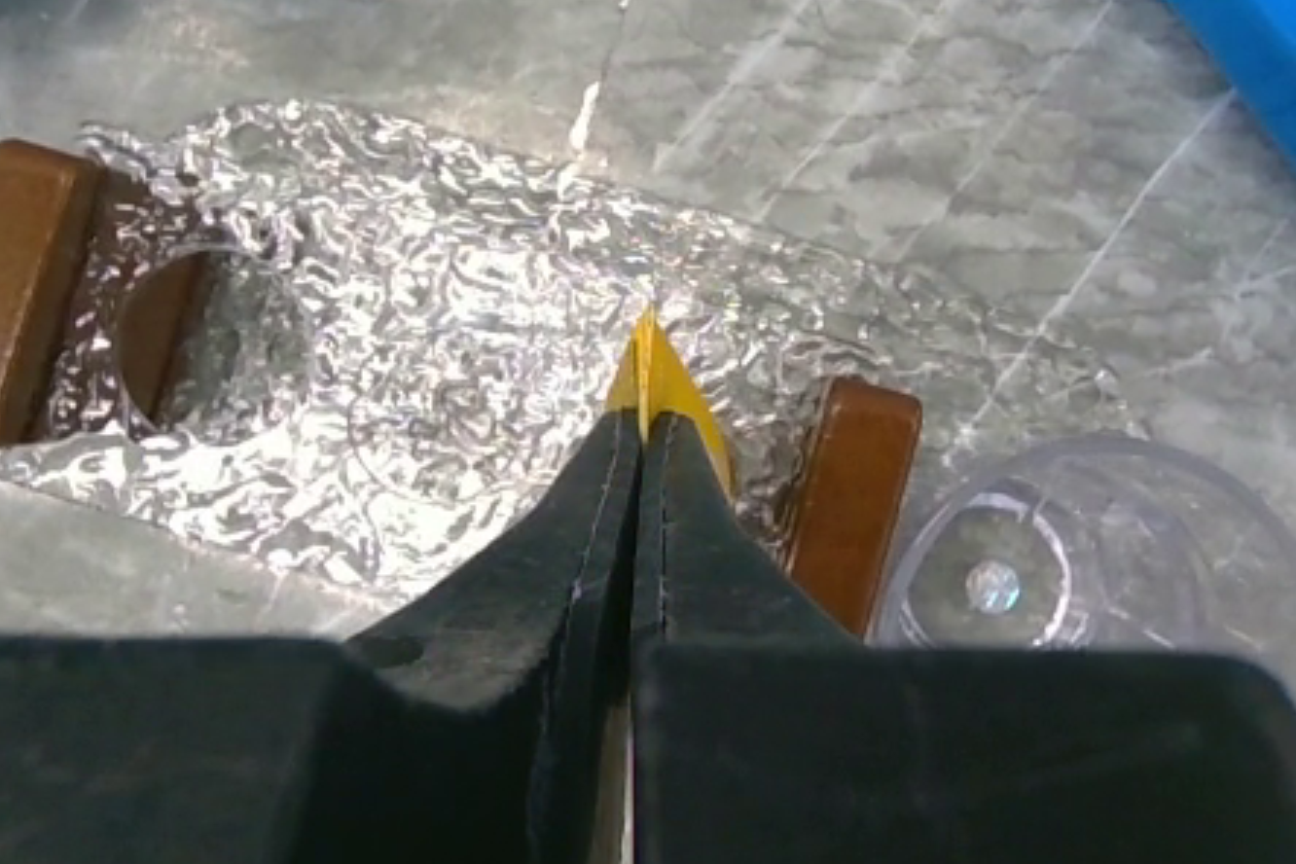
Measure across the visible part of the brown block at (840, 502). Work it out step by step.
Real size ≈ 2.0 cm
Endpoints: (794, 490), (896, 517)
Size in the image = √((896 - 794)² + (517 - 490)²) = 106 px
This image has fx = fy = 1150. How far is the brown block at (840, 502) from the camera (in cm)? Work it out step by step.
Depth = focal length × real size / size in the image = 1150 × 2.0 / 106 = 21.7 cm
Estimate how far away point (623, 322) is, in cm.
30.2
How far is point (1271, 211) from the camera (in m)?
0.305
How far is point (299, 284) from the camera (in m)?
0.302
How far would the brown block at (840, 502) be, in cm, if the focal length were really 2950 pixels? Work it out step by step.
Depth = focal length × real size / size in the image = 2950 × 2.0 / 106 = 55.7 cm
